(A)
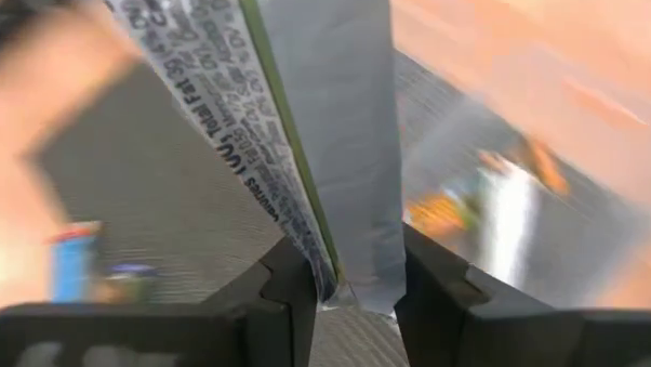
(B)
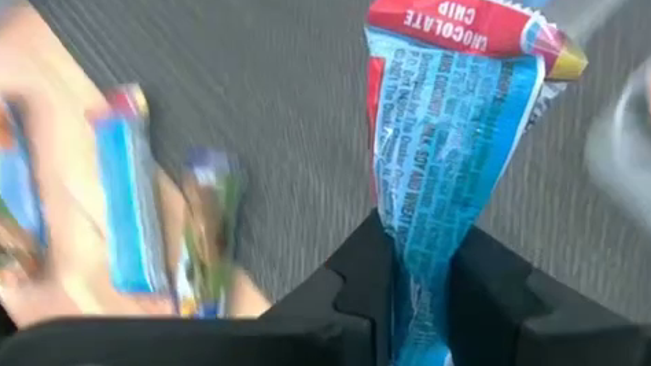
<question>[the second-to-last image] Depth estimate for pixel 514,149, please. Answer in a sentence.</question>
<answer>The camera depth at pixel 514,149 is 288 mm.</answer>
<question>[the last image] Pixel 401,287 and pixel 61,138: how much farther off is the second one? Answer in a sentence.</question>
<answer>Taking pixel 401,287 as the reference, pixel 61,138 is farther away by 225 mm.</answer>
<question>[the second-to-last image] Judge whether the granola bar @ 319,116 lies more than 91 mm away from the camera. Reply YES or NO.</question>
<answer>NO</answer>
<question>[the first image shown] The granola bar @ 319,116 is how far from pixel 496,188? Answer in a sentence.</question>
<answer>distance from pixel 496,188 to the granola bar @ 319,116 is roughly 248 mm</answer>
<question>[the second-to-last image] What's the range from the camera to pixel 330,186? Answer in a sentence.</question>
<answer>From the lens, pixel 330,186 is about 67 mm away.</answer>
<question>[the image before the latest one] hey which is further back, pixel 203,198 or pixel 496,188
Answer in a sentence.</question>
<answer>Depth comparison of pixel 203,198 and pixel 496,188: the farther is pixel 203,198.</answer>
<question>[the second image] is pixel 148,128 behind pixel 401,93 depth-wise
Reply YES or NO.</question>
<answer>YES</answer>
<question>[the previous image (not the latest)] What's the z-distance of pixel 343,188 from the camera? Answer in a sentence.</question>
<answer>The range from the camera to pixel 343,188 is 67 mm.</answer>
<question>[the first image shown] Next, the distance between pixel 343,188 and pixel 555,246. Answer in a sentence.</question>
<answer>A straight line from pixel 343,188 to pixel 555,246 would be 261 mm long.</answer>
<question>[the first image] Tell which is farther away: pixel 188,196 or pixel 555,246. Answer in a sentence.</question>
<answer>Checking pixel 188,196 against pixel 555,246, the farther from the camera turns out to be pixel 188,196.</answer>
